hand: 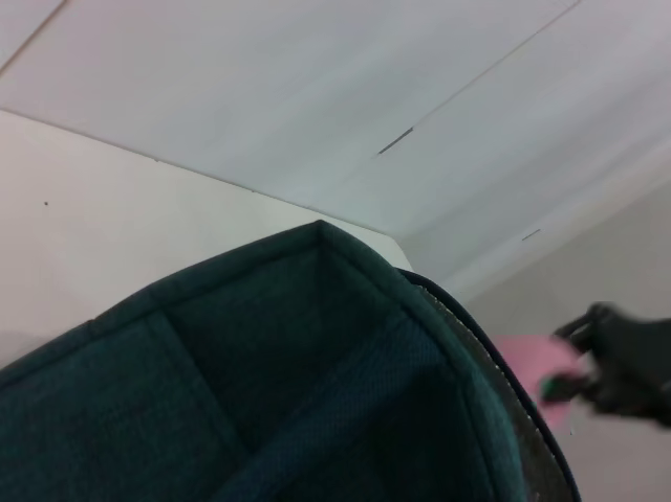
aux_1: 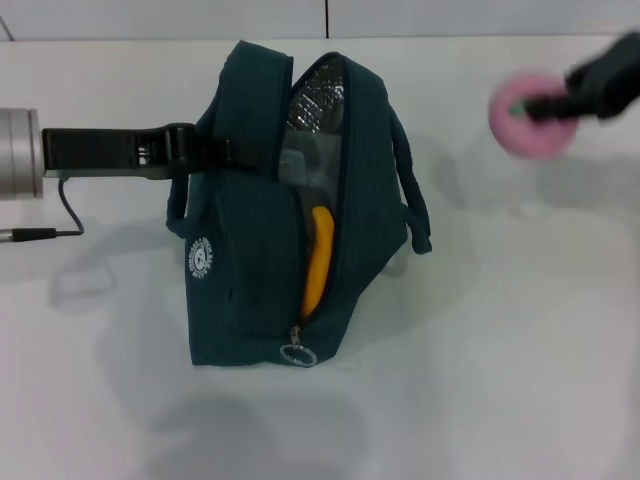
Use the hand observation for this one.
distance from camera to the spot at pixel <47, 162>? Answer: Estimated at 38.3 cm.
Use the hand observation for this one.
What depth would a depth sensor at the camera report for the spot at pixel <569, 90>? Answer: I'd say 72.8 cm.
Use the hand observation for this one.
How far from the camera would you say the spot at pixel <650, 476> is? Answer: That's 145.3 cm.
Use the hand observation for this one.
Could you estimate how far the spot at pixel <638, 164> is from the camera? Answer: Estimated at 117.3 cm.
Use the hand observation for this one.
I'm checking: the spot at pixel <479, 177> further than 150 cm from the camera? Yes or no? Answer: No
